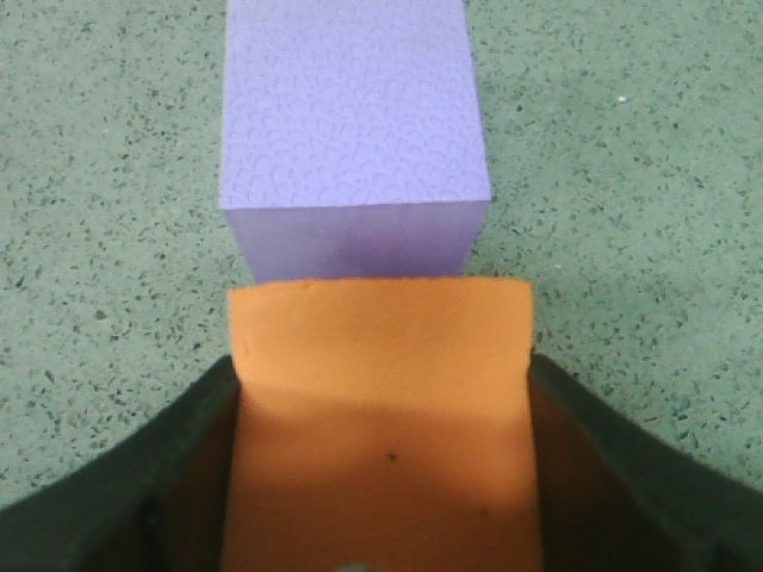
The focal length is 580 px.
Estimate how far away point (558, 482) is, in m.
0.093
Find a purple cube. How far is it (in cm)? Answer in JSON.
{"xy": [355, 169], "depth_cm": 13.2}
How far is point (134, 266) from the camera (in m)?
0.185
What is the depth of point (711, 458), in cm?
16.7
